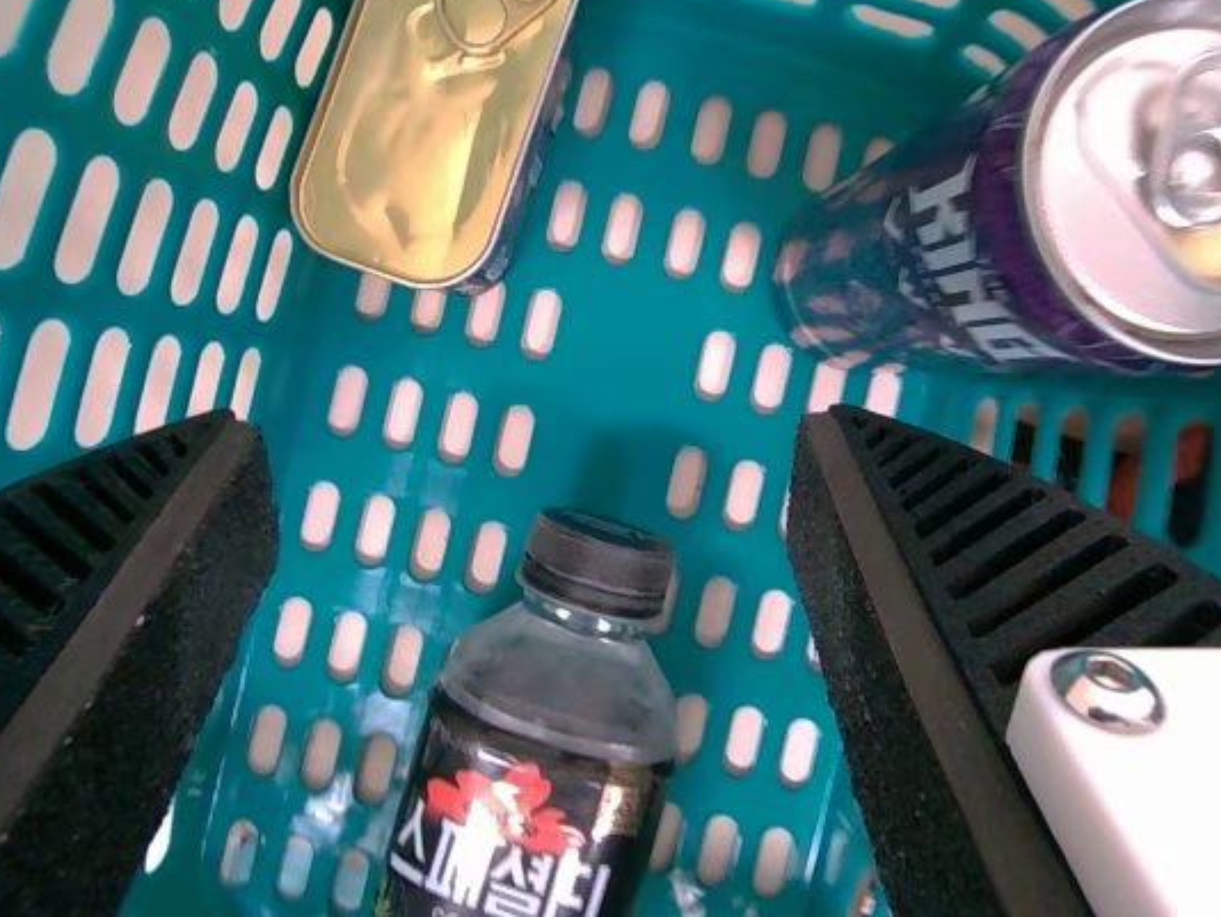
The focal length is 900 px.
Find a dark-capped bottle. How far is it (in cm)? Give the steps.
Pixel: (524, 792)
Opposite edges: (430, 702), (674, 765)
Apparent size = √((674 - 430)² + (765 - 702)²) = 252 px
Real size ≈ 6.2 cm
Depth = focal length × real size / apparent size = 900 × 6.2 / 252 = 22.1 cm
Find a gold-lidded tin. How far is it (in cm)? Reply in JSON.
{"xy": [435, 94], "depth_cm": 23.4}
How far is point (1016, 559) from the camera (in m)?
0.090
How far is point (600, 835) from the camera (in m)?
0.210
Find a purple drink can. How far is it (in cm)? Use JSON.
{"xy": [1071, 188], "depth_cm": 13.1}
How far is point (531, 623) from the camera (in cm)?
23.1
